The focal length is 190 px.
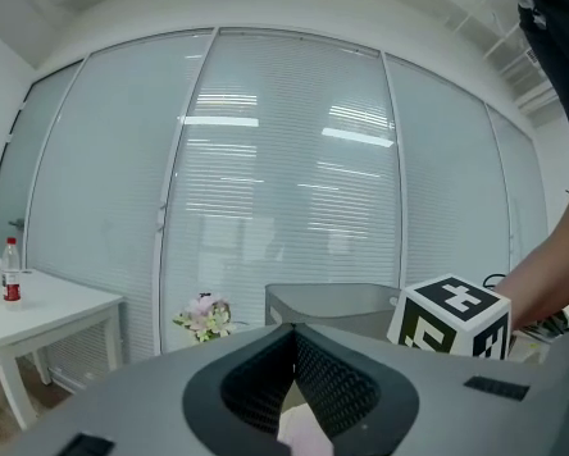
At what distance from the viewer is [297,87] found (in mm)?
875

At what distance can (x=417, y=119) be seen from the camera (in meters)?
0.90

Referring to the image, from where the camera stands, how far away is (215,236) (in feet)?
2.58

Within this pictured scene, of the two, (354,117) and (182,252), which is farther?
(354,117)

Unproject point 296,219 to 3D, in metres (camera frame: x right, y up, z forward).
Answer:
(0.051, 0.035, 0.811)

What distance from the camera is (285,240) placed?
80.1cm

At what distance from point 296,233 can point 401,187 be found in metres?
0.57

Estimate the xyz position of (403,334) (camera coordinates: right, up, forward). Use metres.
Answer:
(0.101, -0.092, 0.136)

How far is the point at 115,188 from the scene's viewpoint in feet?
2.48

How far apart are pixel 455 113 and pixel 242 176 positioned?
147.9cm

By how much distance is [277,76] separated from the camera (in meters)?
0.88

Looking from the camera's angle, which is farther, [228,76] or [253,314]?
[228,76]

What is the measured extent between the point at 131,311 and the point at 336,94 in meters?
1.47

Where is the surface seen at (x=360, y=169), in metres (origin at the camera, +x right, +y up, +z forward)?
(0.356, 0.276, 0.850)

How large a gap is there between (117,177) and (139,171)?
0.13 metres

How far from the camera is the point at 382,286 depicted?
528mm

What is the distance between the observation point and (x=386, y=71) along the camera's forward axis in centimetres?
91.9

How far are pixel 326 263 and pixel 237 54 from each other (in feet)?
4.04

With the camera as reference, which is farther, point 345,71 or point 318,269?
point 345,71

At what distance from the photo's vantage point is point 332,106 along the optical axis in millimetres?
875

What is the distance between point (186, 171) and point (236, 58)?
2.379 ft
